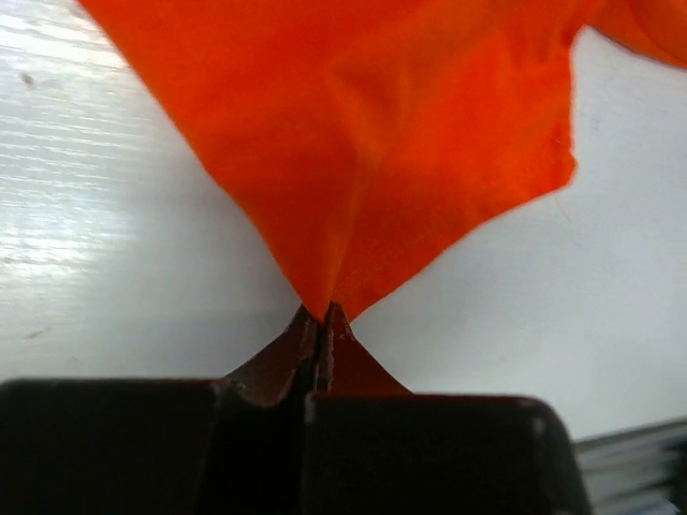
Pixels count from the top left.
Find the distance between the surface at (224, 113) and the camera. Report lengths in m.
0.133 m

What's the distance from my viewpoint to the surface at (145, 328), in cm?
14.6 cm

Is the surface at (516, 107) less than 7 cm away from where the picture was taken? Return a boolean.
False

